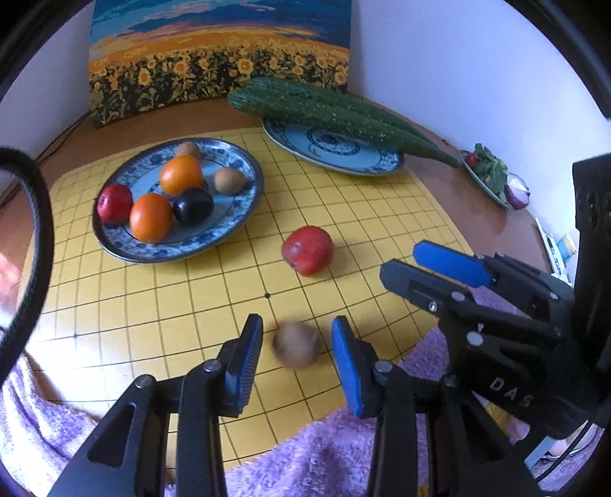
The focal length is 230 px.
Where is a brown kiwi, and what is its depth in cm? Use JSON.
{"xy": [297, 348], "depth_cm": 11.6}
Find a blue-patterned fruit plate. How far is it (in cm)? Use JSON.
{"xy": [250, 168], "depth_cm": 18.9}
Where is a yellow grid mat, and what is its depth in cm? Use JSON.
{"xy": [152, 306], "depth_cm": 12.6}
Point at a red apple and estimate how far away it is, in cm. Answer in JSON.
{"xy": [307, 250], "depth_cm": 13.6}
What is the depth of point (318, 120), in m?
0.219
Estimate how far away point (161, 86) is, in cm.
25.1
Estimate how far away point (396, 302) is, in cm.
15.9
